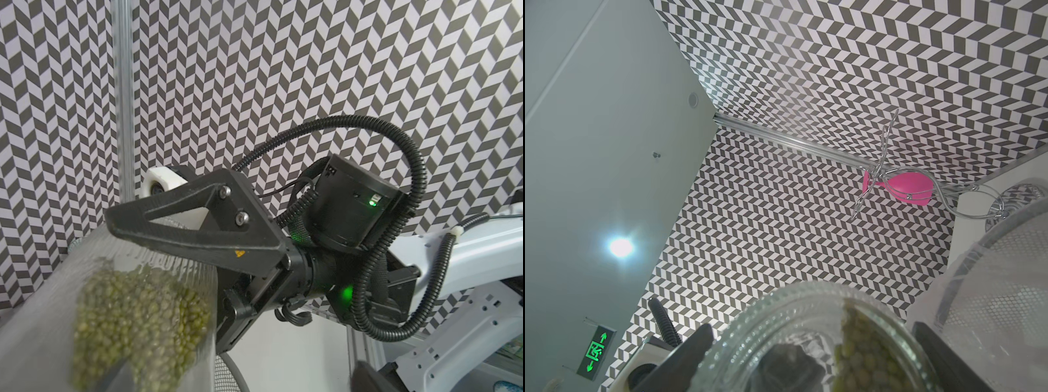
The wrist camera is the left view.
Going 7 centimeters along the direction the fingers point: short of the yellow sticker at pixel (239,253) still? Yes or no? no
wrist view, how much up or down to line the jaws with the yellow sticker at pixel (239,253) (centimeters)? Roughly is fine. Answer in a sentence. The gripper's vertical error to the yellow sticker at pixel (239,253), expressed in its own frame, is 2 centimeters up.
